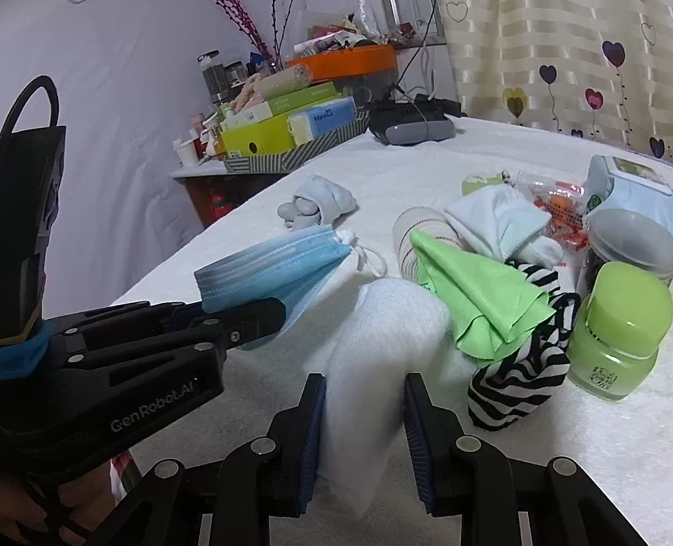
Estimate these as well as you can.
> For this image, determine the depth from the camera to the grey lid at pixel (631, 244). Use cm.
around 13.1 cm
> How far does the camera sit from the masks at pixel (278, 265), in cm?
around 16.0 cm
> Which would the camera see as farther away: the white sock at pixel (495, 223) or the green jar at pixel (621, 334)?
the white sock
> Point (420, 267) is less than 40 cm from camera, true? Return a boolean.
true
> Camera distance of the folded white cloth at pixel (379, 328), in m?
around 0.125 m
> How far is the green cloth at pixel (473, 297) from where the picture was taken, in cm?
around 15.5 cm
